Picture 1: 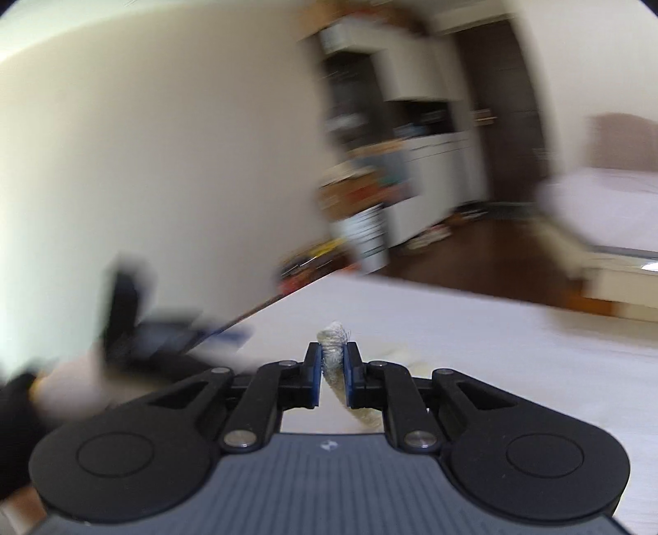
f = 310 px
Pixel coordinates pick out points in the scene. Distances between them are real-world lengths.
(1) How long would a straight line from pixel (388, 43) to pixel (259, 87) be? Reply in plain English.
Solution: 1.32 metres or so.
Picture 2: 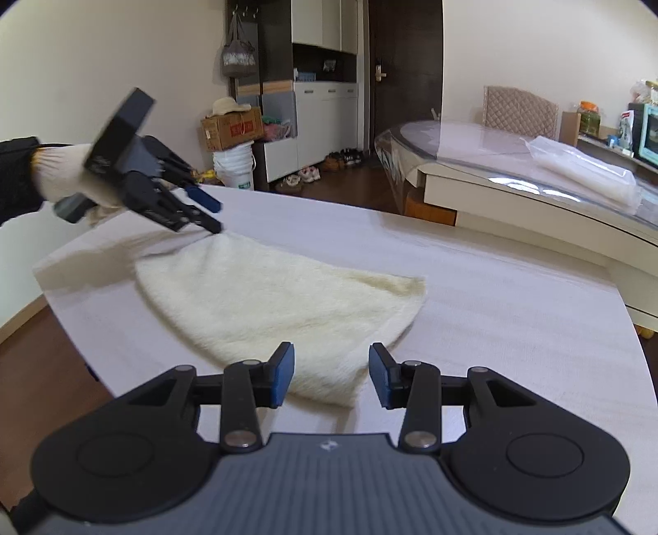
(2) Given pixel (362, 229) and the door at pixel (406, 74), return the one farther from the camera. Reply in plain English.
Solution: That would be the door at pixel (406, 74).
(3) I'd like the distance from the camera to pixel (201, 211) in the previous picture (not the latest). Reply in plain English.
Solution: It's about 1.68 metres away.
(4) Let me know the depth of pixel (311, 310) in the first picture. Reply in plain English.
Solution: Roughly 0.49 metres.
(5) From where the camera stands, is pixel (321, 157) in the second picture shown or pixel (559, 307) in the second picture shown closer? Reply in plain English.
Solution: That would be pixel (559, 307) in the second picture shown.
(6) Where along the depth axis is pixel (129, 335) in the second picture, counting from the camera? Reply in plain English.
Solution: 0.23 metres.
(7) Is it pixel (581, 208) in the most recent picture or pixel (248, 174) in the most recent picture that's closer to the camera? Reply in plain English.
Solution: Pixel (581, 208) in the most recent picture, by the look of it.
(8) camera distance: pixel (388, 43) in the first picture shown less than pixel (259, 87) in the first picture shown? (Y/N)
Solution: N.
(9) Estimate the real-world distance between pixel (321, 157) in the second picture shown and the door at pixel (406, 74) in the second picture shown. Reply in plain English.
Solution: Straight line: 1.40 metres.
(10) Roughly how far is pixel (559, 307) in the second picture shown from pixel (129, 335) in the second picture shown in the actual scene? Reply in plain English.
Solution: That's roughly 0.41 metres.
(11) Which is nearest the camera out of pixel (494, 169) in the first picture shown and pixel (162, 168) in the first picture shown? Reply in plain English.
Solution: It looks like pixel (162, 168) in the first picture shown is nearer.
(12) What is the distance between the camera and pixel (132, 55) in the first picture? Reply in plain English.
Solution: I'd estimate 1.17 metres.
